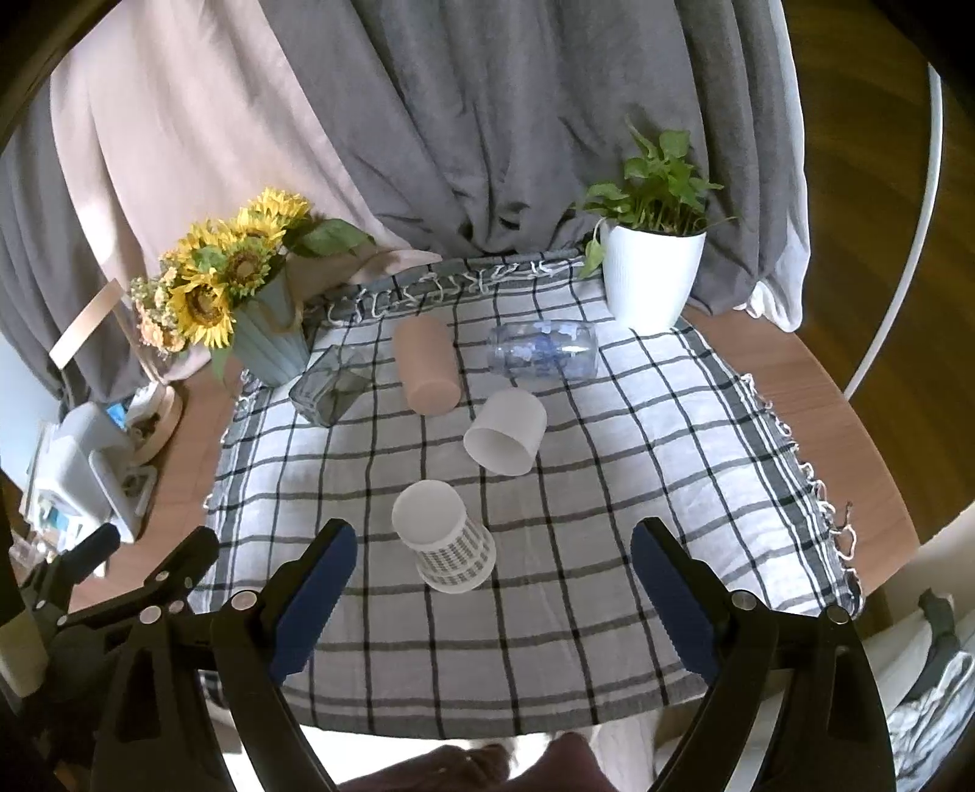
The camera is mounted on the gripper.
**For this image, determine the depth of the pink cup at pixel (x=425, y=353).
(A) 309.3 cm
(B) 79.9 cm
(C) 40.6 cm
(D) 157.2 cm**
(C)

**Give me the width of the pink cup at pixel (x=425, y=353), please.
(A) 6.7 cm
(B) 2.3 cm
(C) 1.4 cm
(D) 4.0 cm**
(A)

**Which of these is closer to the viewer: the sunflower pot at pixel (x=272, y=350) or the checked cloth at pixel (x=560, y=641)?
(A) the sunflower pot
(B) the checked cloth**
(B)

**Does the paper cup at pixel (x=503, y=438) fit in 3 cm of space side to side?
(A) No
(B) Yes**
(A)

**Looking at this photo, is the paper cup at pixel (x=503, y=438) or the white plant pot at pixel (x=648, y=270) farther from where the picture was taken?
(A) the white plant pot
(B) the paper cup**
(A)

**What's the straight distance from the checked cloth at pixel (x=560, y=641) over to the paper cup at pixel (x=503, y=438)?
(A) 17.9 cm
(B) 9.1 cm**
(A)

